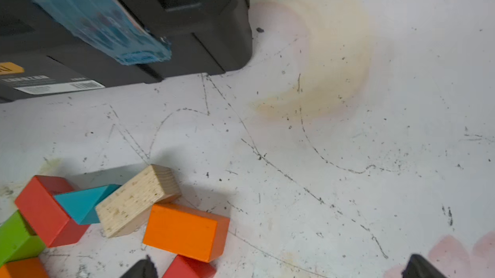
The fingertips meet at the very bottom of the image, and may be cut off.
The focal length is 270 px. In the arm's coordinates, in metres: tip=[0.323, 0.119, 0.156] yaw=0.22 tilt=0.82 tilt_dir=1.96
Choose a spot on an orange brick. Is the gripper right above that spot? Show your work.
Orange brick: at (183, 230)
Where the gripper would land: (306, 246)
Offset right in the image ≈ -0.095 m
Offset up in the image ≈ 0.010 m
Image right, in the arm's axes = (cos(yaw), sin(yaw)) = (cos(0.22), sin(0.22)) = (0.976, 0.218)
Image up, in the arm's axes = (-sin(yaw), cos(yaw)) = (-0.218, 0.976)
Move = offset right * image right + offset up * image up = -0.095 * (0.976, 0.218) + 0.010 * (-0.218, 0.976) = (-0.095, -0.011) m
Goal = tip + move = (0.323, 0.119) + (-0.095, -0.011) = (0.228, 0.108) m
Length of the move = sqrt((-0.095)^2 + (-0.011)^2) = 0.096 m
Lined up (within 0.02 m)? 0.096 >= 0.02, so no
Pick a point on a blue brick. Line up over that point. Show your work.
Blue brick: at (78, 202)
Where the gripper would land: (306, 246)
Offset right in the image ≈ -0.196 m
Offset up in the image ≈ 0.030 m
Image right, in the arm's axes = (cos(yaw), sin(yaw)) = (cos(0.22), sin(0.22)) = (0.976, 0.218)
Image up, in the arm's axes = (-sin(yaw), cos(yaw)) = (-0.218, 0.976)
Move = offset right * image right + offset up * image up = -0.196 * (0.976, 0.218) + 0.030 * (-0.218, 0.976) = (-0.198, -0.013) m
Goal = tip + move = (0.323, 0.119) + (-0.198, -0.013) = (0.125, 0.106) m
Length of the move = sqrt((-0.198)^2 + (-0.013)^2) = 0.198 m
Lined up before moving (within 0.02 m)? 0.198 >= 0.02, so no
